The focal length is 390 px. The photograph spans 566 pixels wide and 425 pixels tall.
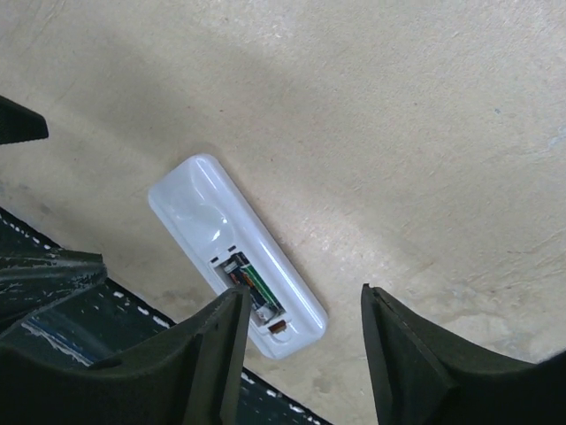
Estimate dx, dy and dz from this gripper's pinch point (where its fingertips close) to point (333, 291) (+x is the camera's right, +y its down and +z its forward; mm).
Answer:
(23, 22, 92)

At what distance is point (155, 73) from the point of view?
0.745 ft

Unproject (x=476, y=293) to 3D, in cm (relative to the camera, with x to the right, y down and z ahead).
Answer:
(11.5, 4.8, 22.0)

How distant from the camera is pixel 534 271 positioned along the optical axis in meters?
0.209

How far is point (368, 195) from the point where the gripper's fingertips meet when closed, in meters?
0.091

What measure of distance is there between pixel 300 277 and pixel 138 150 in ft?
0.413

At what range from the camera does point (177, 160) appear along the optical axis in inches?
9.39

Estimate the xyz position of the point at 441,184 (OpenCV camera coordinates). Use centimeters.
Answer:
(8.9, -1.6, 20.8)

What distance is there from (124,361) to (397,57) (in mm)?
187

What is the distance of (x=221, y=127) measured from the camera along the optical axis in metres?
0.227

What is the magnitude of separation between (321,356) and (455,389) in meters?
0.207

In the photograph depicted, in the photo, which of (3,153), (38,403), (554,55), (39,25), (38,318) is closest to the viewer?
(38,403)

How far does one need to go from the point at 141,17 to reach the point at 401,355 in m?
0.221

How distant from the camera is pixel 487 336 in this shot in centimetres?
22.5

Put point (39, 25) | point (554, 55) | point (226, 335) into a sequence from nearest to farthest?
point (226, 335) < point (554, 55) < point (39, 25)

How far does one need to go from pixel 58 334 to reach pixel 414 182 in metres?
0.272

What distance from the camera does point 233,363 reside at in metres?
0.124

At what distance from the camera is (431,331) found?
8.9 centimetres

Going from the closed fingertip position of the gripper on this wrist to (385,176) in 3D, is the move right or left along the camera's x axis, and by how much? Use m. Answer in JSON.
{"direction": "right", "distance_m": 0.049}

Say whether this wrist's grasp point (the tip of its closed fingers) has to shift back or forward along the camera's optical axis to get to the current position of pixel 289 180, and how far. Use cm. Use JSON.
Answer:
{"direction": "forward", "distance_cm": 7.9}

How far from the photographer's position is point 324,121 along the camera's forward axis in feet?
0.701

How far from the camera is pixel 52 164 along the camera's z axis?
10.14 inches

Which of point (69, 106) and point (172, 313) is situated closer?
point (69, 106)

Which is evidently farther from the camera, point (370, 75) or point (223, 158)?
point (223, 158)

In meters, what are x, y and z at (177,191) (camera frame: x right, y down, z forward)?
(-0.059, -0.012, 0.222)

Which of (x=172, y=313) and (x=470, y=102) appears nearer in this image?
(x=470, y=102)

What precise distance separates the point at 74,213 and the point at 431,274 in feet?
0.764
